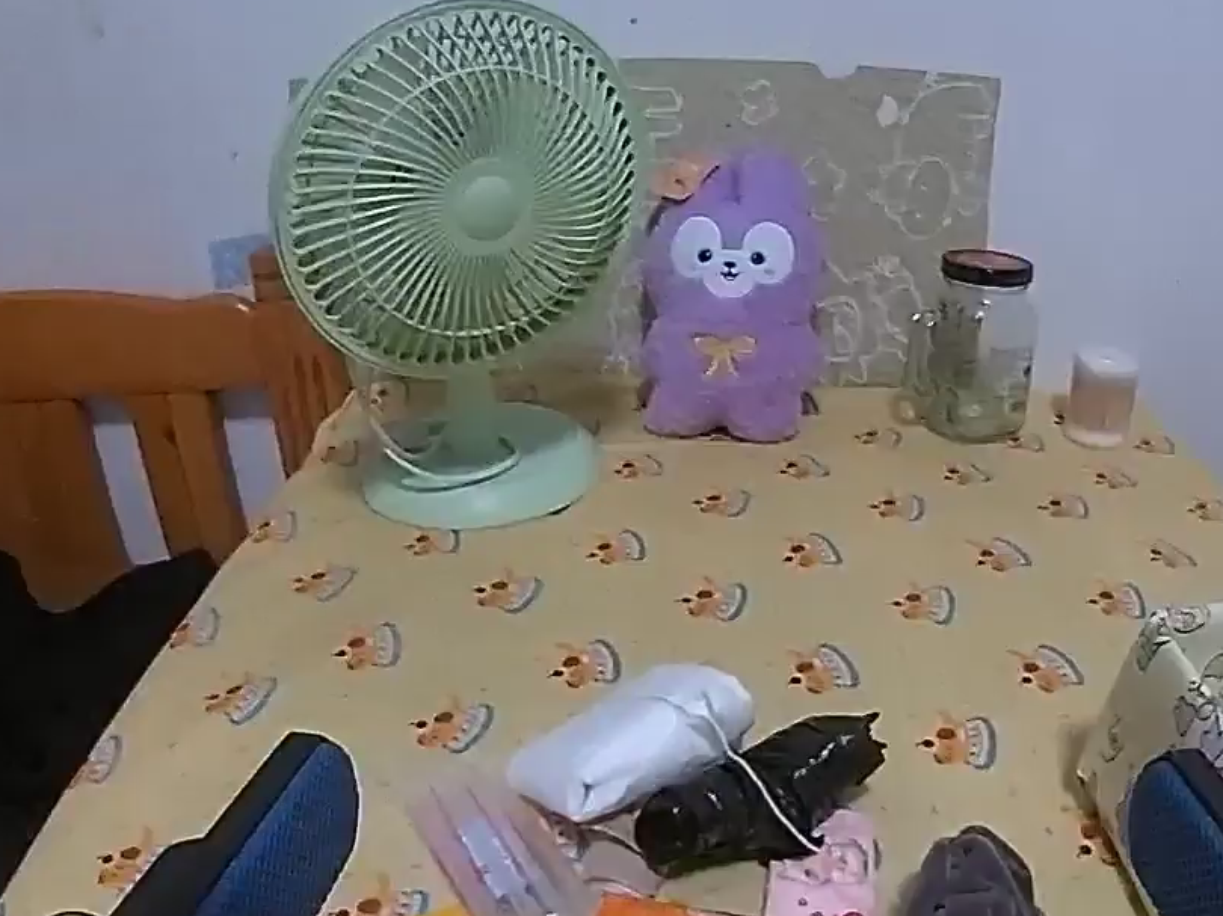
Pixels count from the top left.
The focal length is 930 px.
To move the view from the purple plush over to the green fan, should the camera pan right or left?
Left
Nudge the purple plush a little rightward in the picture: are the green fan and the purple plush then closer together or further apart?
Further apart
Applying a synthetic depth-of-field filter focused right near the lens, which would lose less detail, the purple plush or the green fan?
The green fan
Suppose a laser rangefinder on the camera measures both. Which reflection returns sooner, the green fan or the purple plush?
The green fan
